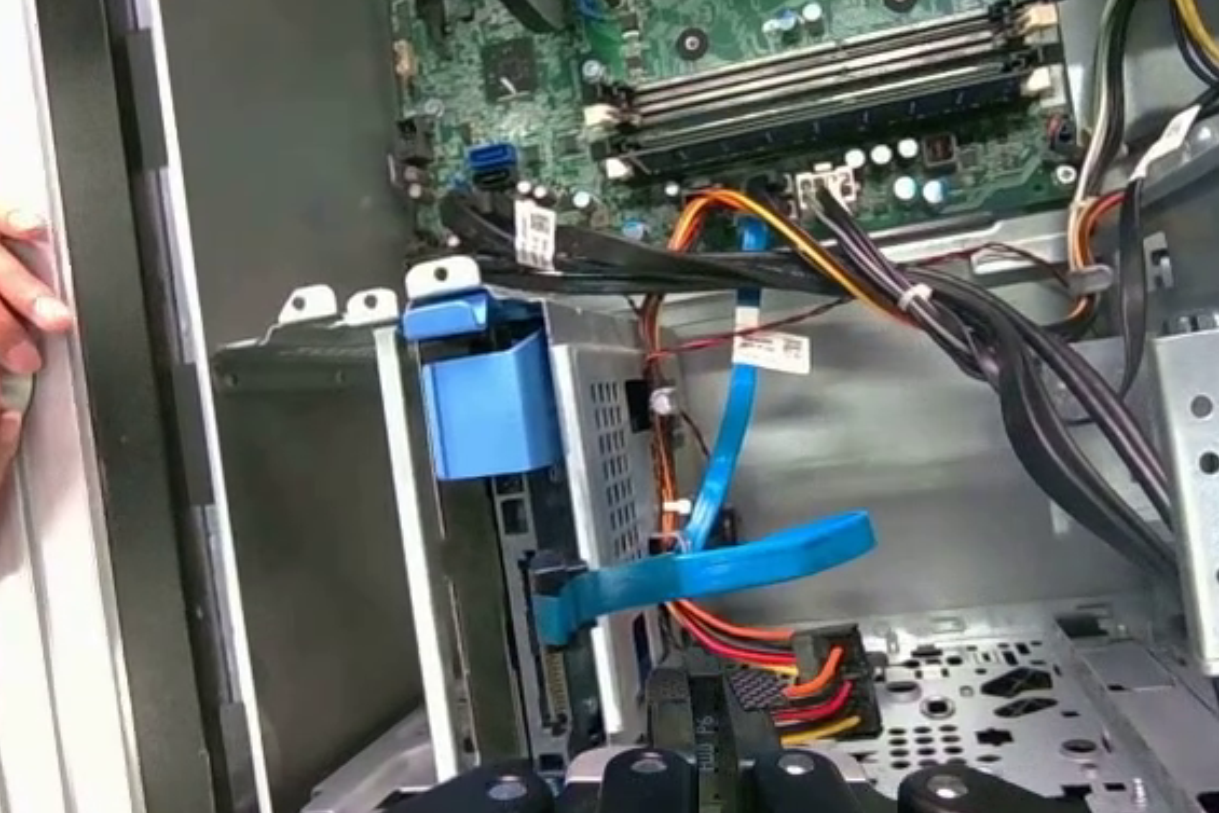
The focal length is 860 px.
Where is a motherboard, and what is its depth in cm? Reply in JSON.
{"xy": [637, 29], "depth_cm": 32.2}
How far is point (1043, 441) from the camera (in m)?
0.198
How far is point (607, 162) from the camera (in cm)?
30.2
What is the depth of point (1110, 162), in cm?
28.1
